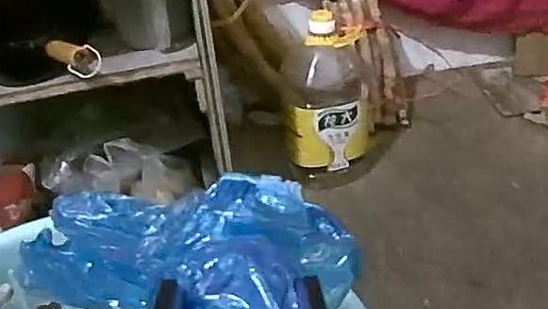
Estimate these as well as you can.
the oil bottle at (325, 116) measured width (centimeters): 14
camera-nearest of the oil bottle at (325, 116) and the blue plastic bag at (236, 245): blue plastic bag
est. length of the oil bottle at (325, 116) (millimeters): 302
